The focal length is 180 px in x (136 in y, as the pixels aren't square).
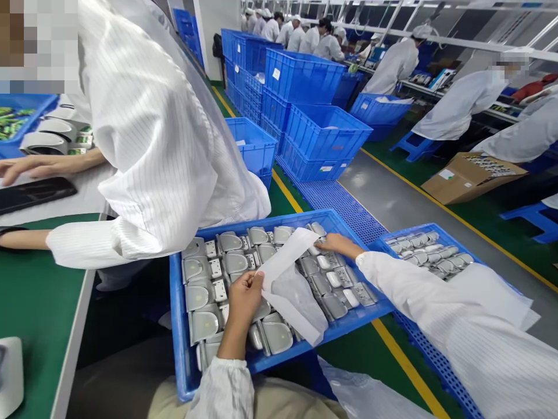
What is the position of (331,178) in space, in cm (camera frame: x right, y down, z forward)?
(46.9, -36.6, 164.2)

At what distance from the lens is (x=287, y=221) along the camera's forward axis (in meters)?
0.631

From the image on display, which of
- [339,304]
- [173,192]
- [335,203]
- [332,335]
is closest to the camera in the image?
[173,192]

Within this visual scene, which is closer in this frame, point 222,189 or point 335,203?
point 222,189

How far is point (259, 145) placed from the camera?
0.973 metres

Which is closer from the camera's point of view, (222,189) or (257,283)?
(257,283)

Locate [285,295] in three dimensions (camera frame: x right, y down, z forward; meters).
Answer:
(0.014, 0.266, 0.420)

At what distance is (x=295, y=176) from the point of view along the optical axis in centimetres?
158.7

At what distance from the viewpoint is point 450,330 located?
0.796 ft

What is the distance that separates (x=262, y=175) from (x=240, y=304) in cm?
98.0

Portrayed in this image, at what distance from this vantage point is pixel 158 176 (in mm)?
221

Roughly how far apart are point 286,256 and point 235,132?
118.9cm

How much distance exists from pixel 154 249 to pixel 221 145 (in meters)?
0.231

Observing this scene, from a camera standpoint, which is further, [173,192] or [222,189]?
[222,189]

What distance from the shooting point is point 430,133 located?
2173 millimetres

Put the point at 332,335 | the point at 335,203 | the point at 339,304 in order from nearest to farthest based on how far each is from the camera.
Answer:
the point at 332,335 → the point at 339,304 → the point at 335,203

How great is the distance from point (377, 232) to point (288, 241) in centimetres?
97.5

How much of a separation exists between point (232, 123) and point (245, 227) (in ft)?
3.349

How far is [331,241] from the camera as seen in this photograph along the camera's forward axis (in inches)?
22.50

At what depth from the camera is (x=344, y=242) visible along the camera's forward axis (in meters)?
0.550

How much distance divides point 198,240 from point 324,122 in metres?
1.625

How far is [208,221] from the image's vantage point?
21.46 inches

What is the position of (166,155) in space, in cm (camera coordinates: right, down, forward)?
(-13.0, -8.3, 21.7)
